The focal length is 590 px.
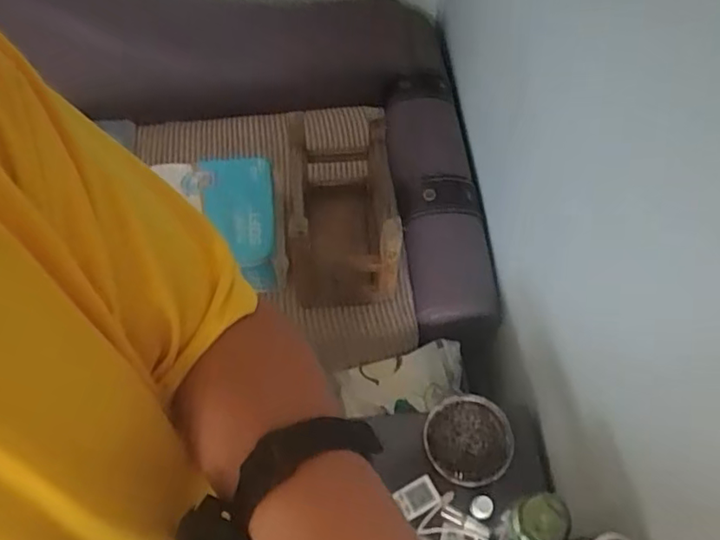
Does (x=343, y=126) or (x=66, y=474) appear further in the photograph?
(x=343, y=126)

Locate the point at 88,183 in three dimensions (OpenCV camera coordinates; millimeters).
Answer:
(-126, -40, 272)

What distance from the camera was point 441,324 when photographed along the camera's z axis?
1.18 metres

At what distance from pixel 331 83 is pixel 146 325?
1336 millimetres

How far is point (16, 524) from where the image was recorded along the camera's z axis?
0.738 ft

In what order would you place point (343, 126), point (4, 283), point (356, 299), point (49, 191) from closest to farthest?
point (4, 283) < point (49, 191) < point (356, 299) < point (343, 126)

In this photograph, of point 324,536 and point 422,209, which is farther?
point 422,209

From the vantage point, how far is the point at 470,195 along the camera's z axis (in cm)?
127.9

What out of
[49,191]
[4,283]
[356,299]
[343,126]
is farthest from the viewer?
[343,126]

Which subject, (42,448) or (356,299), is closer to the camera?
(42,448)

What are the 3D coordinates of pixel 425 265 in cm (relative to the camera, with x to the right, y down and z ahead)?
(13.7, -1.0, 123.4)

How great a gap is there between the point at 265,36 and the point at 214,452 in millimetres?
1454

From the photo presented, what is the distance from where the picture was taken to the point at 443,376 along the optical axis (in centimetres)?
121.6

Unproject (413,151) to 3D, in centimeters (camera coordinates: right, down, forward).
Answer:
(13.8, -30.7, 152.3)

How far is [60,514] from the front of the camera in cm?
24.2

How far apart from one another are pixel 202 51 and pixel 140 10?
203 mm

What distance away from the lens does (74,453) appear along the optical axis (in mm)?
250

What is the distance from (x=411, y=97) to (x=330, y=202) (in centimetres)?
34.6

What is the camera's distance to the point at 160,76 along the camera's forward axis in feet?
5.55

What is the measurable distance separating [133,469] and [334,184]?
1056 mm

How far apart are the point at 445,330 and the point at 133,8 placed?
123.7 centimetres

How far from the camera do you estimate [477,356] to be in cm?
121.3

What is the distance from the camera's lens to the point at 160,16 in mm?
1612
